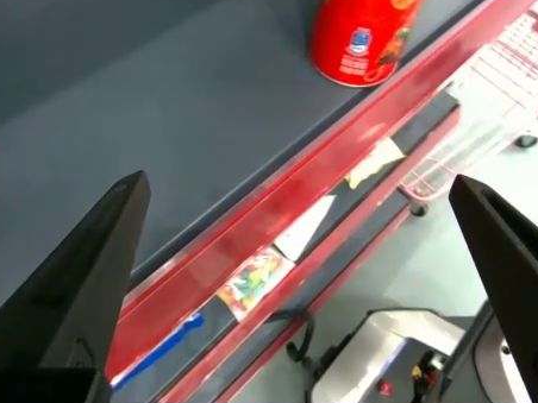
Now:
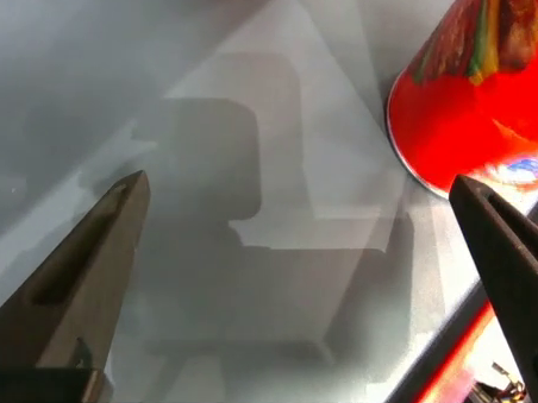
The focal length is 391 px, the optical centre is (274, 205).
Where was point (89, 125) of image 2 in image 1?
[172, 29]
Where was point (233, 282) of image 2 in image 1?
[238, 93]
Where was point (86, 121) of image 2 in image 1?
[171, 28]
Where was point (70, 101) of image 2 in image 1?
[164, 19]
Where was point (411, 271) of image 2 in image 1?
[329, 95]
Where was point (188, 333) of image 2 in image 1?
[214, 110]
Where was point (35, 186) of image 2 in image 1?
[143, 50]
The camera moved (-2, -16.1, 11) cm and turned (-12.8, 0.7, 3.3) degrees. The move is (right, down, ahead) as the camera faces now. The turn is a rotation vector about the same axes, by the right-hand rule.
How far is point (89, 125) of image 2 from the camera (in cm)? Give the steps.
Same point in image 1: (172, 29)
Lens distortion: small
With the camera's turn undone = (172, 29) rotated by (12.8, -0.7, -3.3) degrees = (138, -83)
Disparity in y = -83 − 125 = -208 px
Pixels from centre = -83 − 205 = -288 px
Depth = (focal length × move down − pixels from centre × move ahead) / disparity = (391 × (-16.1) − (-288) × 11) / (-208) = (-6295.1 − (-3168)) / (-208) = -3127.1 / (-208) = 15.0 cm
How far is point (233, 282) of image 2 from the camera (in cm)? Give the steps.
Same point in image 1: (238, 93)
Lens distortion: small
With the camera's turn undone = (238, 93) rotated by (12.8, -0.7, -3.3) degrees = (220, -7)
Disparity in y = -7 − 282 = -289 px
Pixels from centre = -7 − 205 = -212 px
Depth = (focal length × move down − pixels from centre × move ahead) / disparity = (391 × (-16.1) − (-212) × 11) / (-289) = (-6295.1 − (-2332)) / (-289) = -3963.1 / (-289) = 13.7 cm
